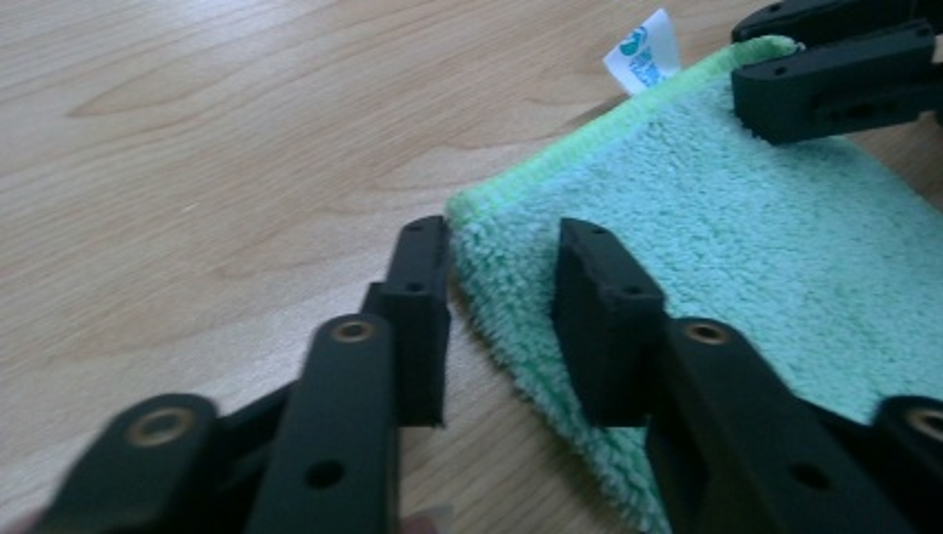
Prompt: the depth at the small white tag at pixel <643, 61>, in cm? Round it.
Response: 12 cm

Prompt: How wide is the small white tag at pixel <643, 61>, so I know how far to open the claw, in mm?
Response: 19 mm

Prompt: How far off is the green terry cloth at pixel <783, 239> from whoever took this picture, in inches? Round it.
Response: 5 in

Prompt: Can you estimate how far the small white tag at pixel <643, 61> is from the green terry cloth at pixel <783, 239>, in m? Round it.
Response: 0.06 m

